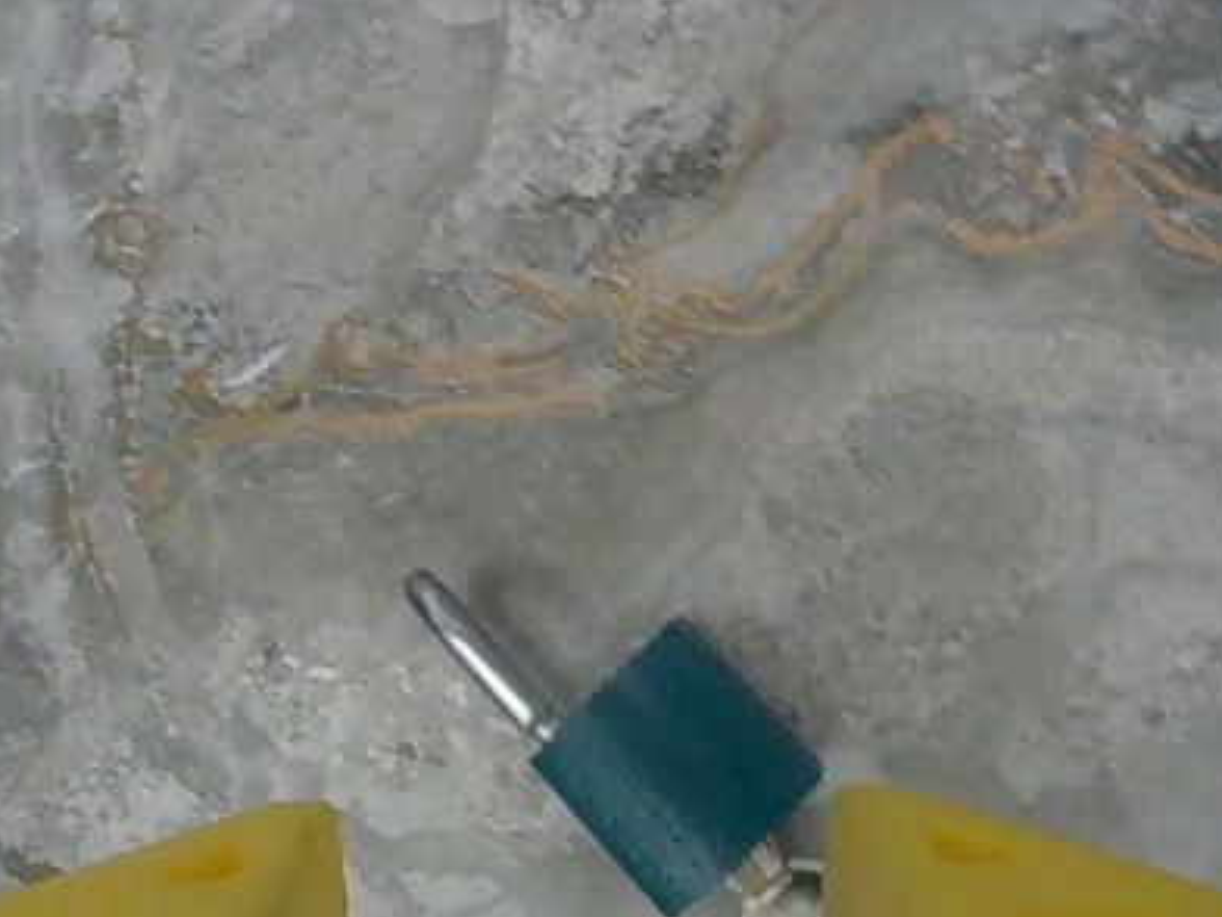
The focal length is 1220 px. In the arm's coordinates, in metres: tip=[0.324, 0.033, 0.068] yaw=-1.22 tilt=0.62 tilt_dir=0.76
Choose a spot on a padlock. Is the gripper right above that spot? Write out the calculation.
Padlock: at (674, 759)
Spot straight below the gripper: (695, 755)
Gap right in the image ≈ -0.003 m
Gap up in the image ≈ -0.001 m
Image right, in the arm's axes = (cos(yaw), sin(yaw)) = (cos(-1.22), sin(-1.22)) = (0.344, -0.939)
Image up, in the arm's axes = (-sin(yaw), cos(yaw)) = (0.939, 0.344)
Move = gap right · image right + gap up · image up = -0.003 · (0.344, -0.939) + (-0.001) · (0.939, 0.344) = (-0.002, 0.002) m
Goal = tip + move = (0.324, 0.033) + (-0.002, 0.002) = (0.322, 0.035) m
Length of the move = √((-0.002)² + 0.002²) = 0.003 m
Lined up (within 0.02 m)? 0.003 < 0.02, so yes
